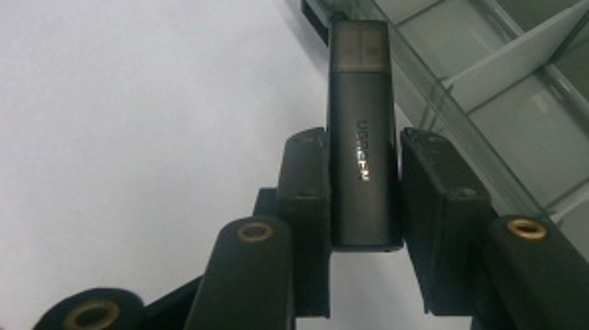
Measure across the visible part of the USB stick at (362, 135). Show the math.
True size: about 1.4 cm
Opposite edges: (332, 137), (393, 135)
Apparent size = sqrt((393 - 332)^2 + (137 - 135)^2) = 61 px
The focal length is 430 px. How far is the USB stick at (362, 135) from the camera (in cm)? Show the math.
Depth = focal length * true size / apparent size = 430 * 1.4 / 61 = 9.9 cm
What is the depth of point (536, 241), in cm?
6.9
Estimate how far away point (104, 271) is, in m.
0.155
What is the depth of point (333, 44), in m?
0.118
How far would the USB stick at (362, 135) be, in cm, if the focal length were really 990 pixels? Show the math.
Depth = focal length * true size / apparent size = 990 * 1.4 / 61 = 22.7 cm
